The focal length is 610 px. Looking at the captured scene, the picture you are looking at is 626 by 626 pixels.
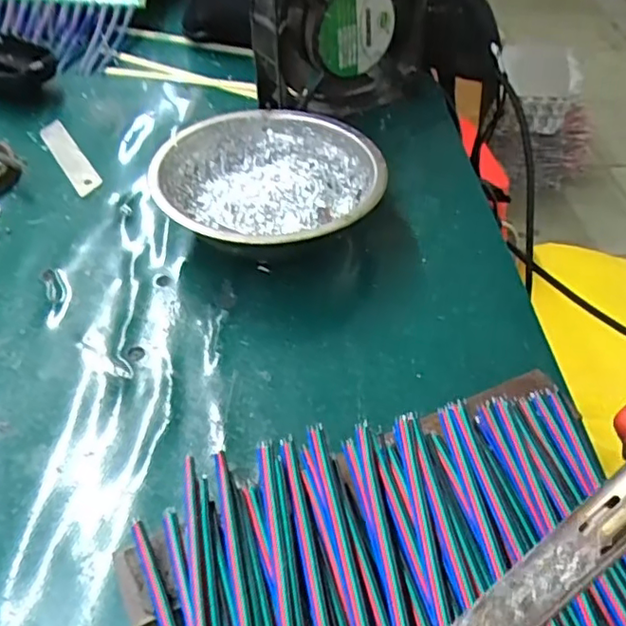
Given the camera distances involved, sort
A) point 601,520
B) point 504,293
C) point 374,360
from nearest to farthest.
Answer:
point 601,520, point 374,360, point 504,293

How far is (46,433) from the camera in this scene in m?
0.263

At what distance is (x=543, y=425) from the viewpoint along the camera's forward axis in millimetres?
242

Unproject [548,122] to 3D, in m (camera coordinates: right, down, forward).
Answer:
(0.590, -0.476, 1.523)

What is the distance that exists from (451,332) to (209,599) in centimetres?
17.1

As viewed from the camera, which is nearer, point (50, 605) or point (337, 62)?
point (50, 605)

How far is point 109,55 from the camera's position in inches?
21.25

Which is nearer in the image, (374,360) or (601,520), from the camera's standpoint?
(601,520)

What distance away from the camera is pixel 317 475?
22.0 cm

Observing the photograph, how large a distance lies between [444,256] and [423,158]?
0.331 ft

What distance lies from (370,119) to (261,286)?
20.1 centimetres

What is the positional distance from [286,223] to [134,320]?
0.327 feet

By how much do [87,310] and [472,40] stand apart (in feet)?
1.399

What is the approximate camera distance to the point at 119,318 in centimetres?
31.3

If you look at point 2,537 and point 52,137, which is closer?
point 2,537

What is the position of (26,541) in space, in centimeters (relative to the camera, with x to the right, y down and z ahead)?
(-10.8, 8.6, 23.0)

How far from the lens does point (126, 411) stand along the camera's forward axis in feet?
0.895

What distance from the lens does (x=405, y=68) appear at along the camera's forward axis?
0.470 meters

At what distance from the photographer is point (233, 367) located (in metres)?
0.290

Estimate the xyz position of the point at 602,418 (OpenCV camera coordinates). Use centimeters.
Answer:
(42.6, 15.5, 89.5)

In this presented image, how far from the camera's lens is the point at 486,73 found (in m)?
0.503

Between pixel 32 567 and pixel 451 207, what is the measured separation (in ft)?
0.957

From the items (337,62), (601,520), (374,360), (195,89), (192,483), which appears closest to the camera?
(601,520)
